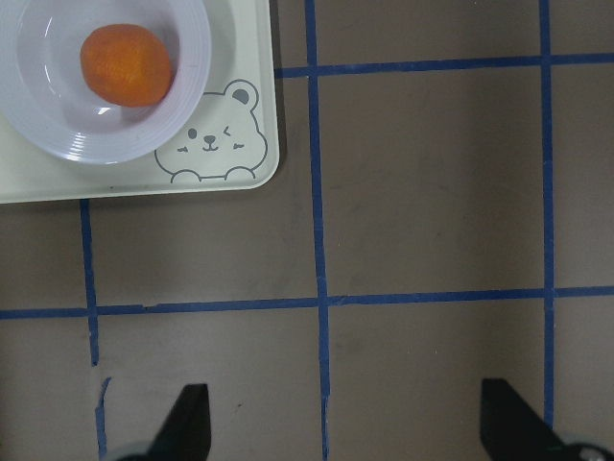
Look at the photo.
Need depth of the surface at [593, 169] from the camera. 0.459 meters, roughly.
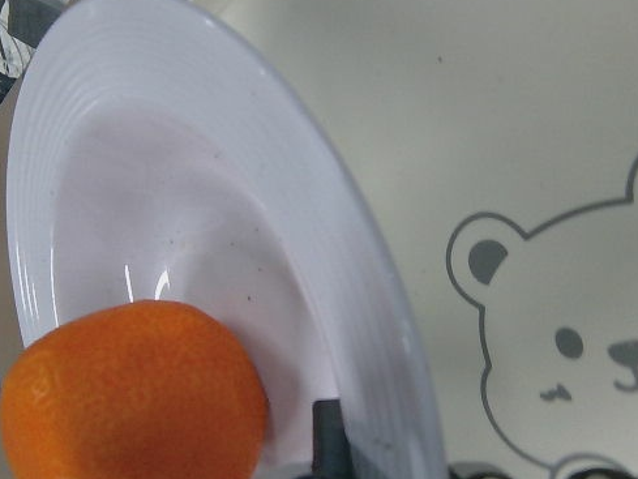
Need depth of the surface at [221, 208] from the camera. 0.201 meters, roughly.
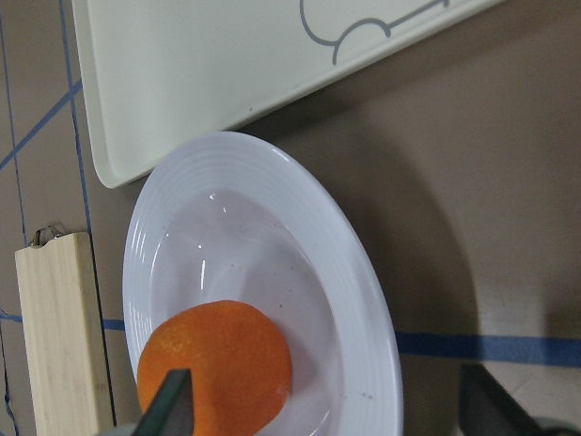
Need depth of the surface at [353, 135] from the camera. 0.203 meters, roughly.
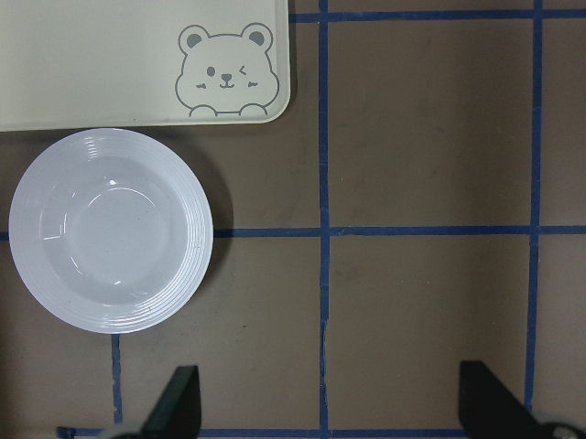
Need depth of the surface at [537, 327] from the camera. 0.492 meters, roughly.
